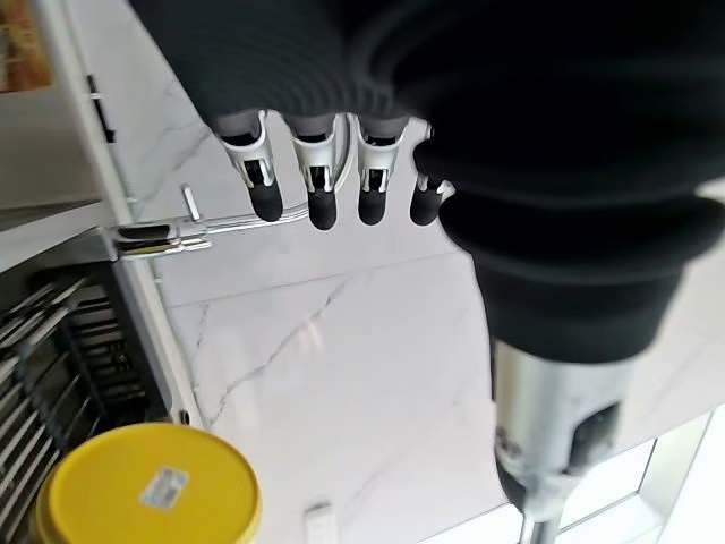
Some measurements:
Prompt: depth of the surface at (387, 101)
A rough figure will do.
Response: About 0.07 meters.

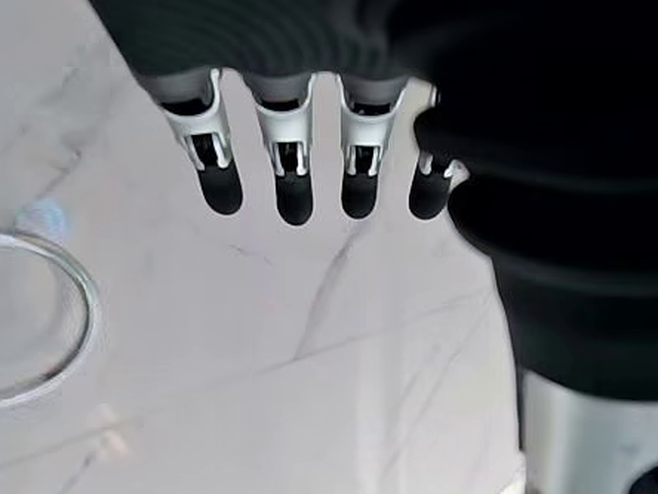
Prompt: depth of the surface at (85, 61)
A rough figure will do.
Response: About 0.66 meters.

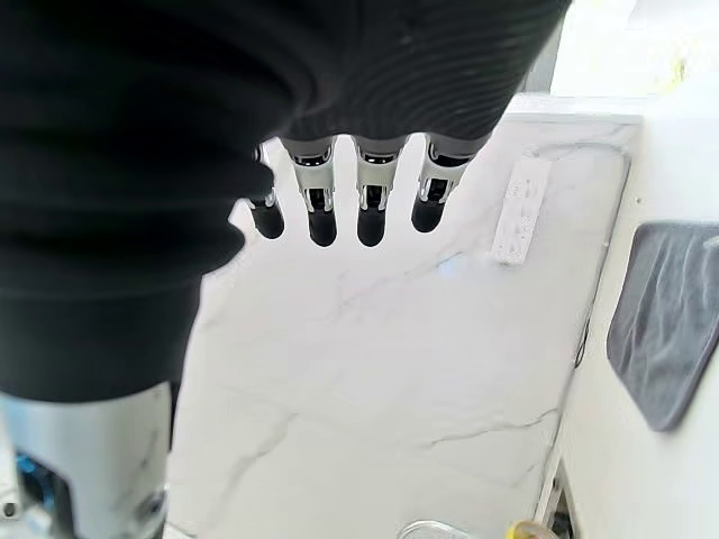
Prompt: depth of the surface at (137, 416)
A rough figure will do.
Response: About 0.07 meters.

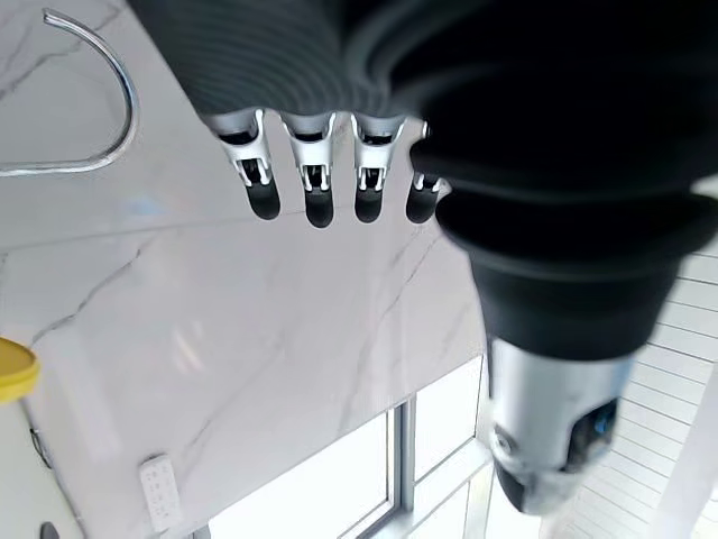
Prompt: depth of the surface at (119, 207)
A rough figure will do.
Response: About 0.70 meters.

